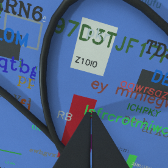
- Please report the distance between the lens and the spot at pixel [149, 33].
- 13.8 cm, roughly.
- Looking at this photo, what's the depth of the spot at pixel [151, 129]?
- Around 16.6 cm.
- Please give distance of the spot at pixel [151, 129] from the spot at pixel [151, 74].
- Roughly 5.9 cm in a straight line.
- Could you estimate how far the spot at pixel [38, 103] is from the camera?
- The camera is 16.1 cm from the spot at pixel [38, 103].
- Which has the larger depth value, the spot at pixel [152, 162] or the spot at pixel [151, 74]?
- I think the spot at pixel [152, 162].
